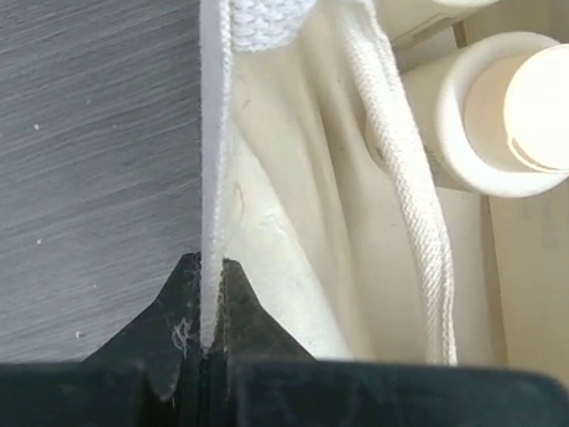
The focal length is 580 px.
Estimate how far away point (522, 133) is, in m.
0.20
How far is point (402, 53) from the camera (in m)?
0.34
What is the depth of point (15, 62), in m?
0.36
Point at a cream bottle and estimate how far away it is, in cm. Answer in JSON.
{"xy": [521, 111], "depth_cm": 20.4}
